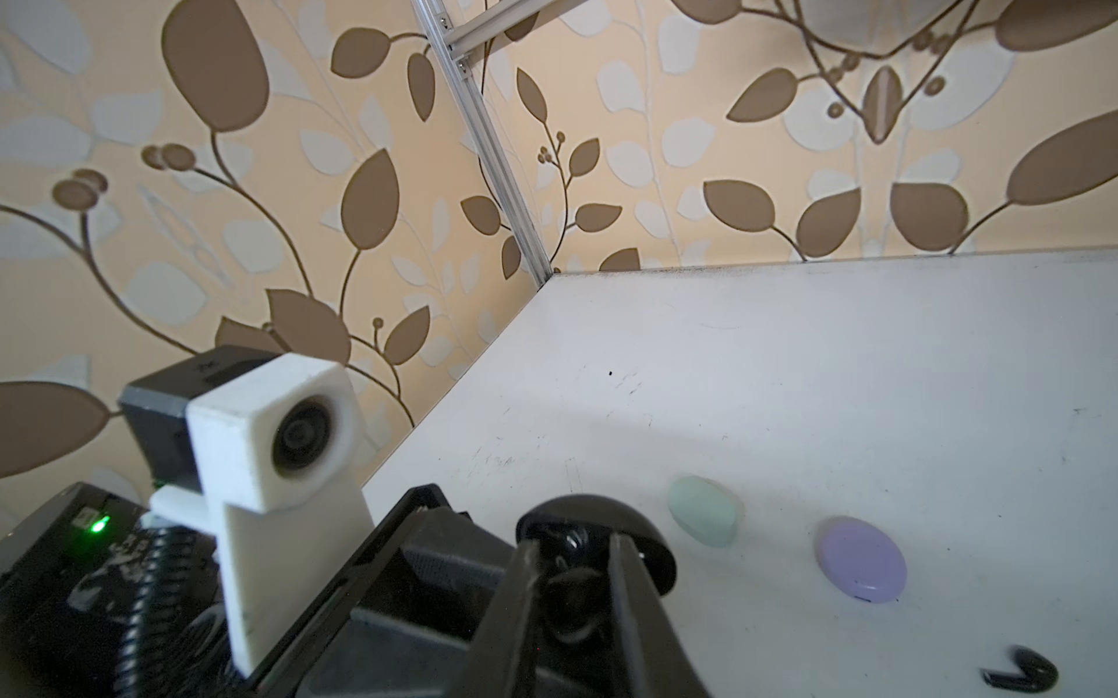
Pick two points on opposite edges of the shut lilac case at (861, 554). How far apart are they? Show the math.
Actual size ≈ 4.9 cm
Opposite edges: (848, 595), (871, 524)
Apparent size = √((871 − 848)² + (595 − 524)²) = 75 px
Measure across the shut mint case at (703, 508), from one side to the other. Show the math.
Actual size ≈ 4.7 cm
Opposite edges: (690, 536), (715, 483)
Apparent size = √((715 − 690)² + (536 − 483)²) = 59 px
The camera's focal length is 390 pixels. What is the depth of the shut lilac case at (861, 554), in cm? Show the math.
Depth = focal length × actual size / apparent size = 390 × 4.9 / 75 = 25.5 cm
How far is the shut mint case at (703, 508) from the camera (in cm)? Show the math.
Depth = focal length × actual size / apparent size = 390 × 4.7 / 59 = 31.1 cm
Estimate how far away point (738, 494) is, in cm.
35.1
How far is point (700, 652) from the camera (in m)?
0.276
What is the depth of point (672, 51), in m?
0.522
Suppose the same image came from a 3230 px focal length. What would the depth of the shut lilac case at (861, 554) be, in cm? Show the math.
Depth = focal length × actual size / apparent size = 3230 × 4.9 / 75 = 211.0 cm
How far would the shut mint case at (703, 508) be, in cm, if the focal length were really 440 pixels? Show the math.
Depth = focal length × actual size / apparent size = 440 × 4.7 / 59 = 35.1 cm
